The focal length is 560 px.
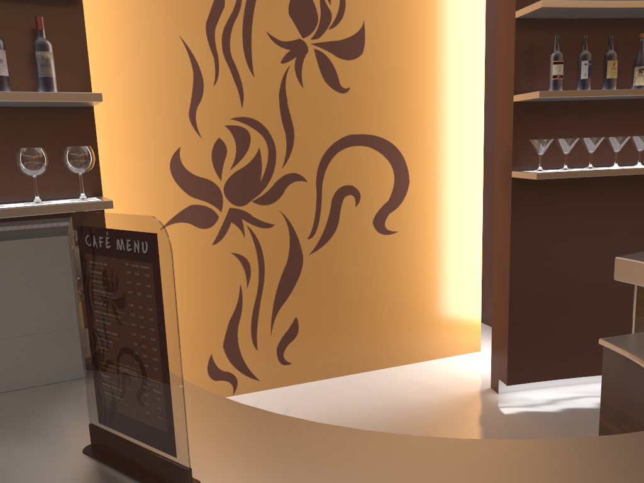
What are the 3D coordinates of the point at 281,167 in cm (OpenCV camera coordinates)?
(-26, -47, 352)

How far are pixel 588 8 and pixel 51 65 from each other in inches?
102

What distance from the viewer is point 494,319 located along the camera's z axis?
3.53 metres

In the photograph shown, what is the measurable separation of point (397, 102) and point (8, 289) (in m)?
2.98

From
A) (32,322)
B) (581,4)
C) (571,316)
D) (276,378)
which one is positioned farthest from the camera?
(276,378)

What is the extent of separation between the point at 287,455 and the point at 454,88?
3381 mm

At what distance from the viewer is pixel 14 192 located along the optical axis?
7.53 ft

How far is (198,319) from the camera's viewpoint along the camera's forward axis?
11.5ft

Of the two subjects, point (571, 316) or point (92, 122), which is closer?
point (92, 122)

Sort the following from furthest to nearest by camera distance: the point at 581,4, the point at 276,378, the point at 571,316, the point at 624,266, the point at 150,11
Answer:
the point at 276,378, the point at 571,316, the point at 150,11, the point at 581,4, the point at 624,266

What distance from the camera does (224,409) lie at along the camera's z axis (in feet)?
3.58

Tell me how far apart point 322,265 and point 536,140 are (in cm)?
152

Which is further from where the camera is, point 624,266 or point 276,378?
point 276,378

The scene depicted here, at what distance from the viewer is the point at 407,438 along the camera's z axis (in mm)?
962

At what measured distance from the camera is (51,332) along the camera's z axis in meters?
1.23

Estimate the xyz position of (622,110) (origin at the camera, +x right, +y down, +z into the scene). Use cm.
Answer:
(175, -76, 325)

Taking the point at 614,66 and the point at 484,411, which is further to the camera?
the point at 484,411

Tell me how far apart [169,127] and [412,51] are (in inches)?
65.6

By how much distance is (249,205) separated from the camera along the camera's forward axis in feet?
11.4

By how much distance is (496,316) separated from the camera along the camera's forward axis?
3491 mm

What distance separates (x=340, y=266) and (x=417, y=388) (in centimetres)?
95

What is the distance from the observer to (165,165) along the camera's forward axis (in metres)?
3.29

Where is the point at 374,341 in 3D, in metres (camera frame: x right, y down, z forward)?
(0.37, 0.70, 3.94)
